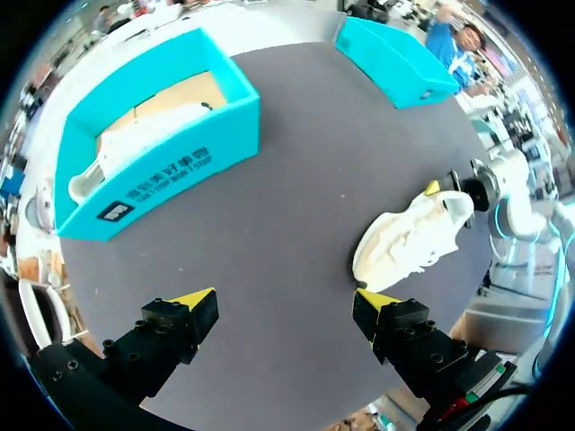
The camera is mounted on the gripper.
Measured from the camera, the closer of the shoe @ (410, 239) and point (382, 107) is the shoe @ (410, 239).
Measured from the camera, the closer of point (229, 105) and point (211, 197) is point (229, 105).
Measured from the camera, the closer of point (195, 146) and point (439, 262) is point (195, 146).
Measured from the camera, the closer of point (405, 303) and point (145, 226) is point (405, 303).
